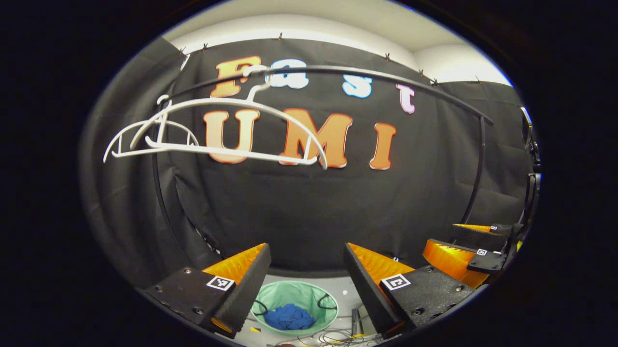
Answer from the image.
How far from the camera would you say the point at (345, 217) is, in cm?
91.1 centimetres
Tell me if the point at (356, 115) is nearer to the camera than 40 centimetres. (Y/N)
N
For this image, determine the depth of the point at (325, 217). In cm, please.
90.0 centimetres
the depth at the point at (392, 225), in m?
0.931 metres
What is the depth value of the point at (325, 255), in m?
1.028 metres
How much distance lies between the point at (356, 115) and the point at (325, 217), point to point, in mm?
686 millimetres
